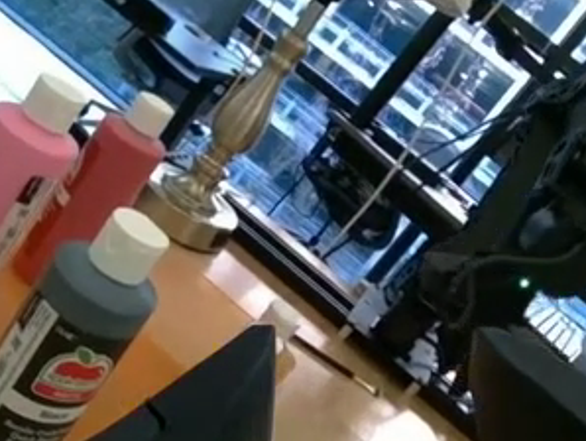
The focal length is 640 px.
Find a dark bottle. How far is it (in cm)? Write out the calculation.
Position in the image: (61, 355)
Endpoints: (15, 320), (107, 377)
Span in pixels = sqrt((107 - 15)^2 + (377 - 320)^2) = 108 px
True span: about 4.6 cm
Distance = focal length * true span / span in pixels = 640 * 4.6 / 108 = 27.3 cm
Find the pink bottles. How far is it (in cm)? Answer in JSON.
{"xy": [14, 168], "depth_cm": 33.8}
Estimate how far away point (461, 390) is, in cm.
81.0
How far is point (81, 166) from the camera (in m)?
0.445
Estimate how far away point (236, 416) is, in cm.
7.4
